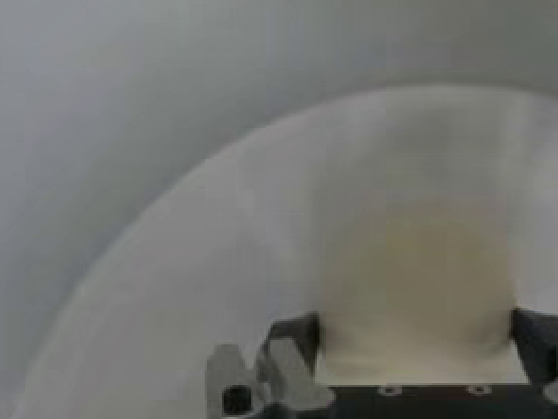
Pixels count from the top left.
From where the picture was taken, pixel column 104, row 284 is about 9.4 in away.
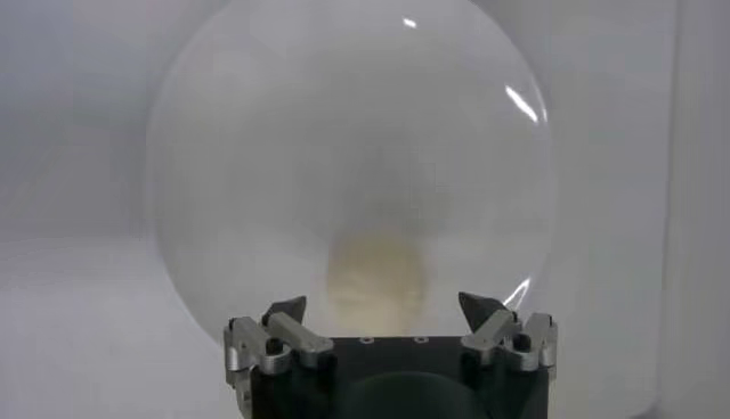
From where the picture was taken, pixel column 332, row 88 is about 10.9 in away.
